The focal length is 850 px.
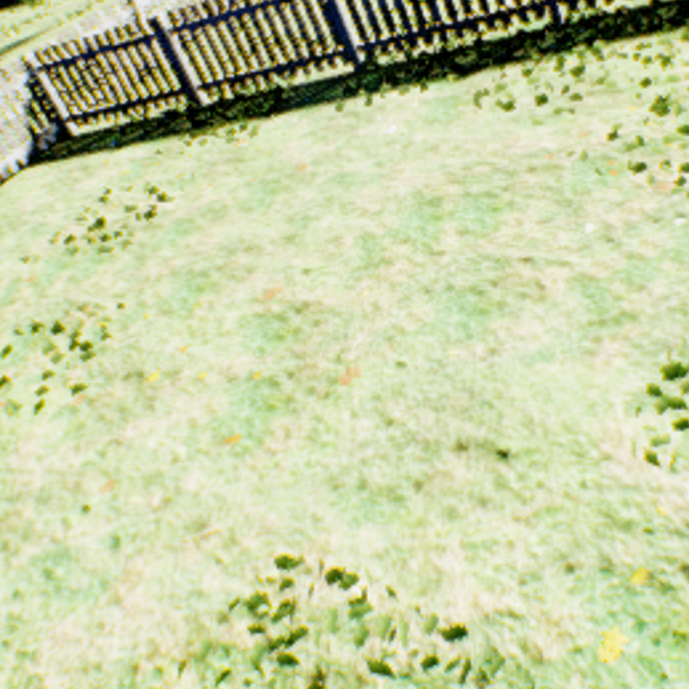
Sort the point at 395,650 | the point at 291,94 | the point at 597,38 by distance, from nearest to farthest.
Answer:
the point at 395,650
the point at 597,38
the point at 291,94

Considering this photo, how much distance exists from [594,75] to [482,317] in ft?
11.1

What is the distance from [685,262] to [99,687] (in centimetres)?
365

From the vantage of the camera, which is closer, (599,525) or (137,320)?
(599,525)

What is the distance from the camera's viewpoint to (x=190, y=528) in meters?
4.75

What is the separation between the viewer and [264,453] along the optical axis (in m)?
4.97

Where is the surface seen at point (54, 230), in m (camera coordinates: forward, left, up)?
(9.45, 3.13, 1.30)

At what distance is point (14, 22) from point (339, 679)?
30529 mm

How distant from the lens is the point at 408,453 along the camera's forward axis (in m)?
4.49

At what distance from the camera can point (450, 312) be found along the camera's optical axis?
5.29 metres

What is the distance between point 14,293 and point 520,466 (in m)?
5.92

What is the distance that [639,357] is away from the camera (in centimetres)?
432

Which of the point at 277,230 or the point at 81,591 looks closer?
the point at 81,591

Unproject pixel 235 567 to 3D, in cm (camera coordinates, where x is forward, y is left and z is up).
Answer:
(439, 51, -103)

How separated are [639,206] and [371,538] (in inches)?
110

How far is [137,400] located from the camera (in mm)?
5971

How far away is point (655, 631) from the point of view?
324 centimetres

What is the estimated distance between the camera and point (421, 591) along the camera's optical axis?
3.82 metres

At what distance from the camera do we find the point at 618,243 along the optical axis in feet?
16.9

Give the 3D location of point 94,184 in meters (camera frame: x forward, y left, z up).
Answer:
(10.24, 2.96, 1.96)

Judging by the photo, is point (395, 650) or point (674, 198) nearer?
point (395, 650)

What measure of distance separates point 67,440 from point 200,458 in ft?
4.05

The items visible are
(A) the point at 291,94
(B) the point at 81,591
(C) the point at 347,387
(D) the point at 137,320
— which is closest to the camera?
(B) the point at 81,591
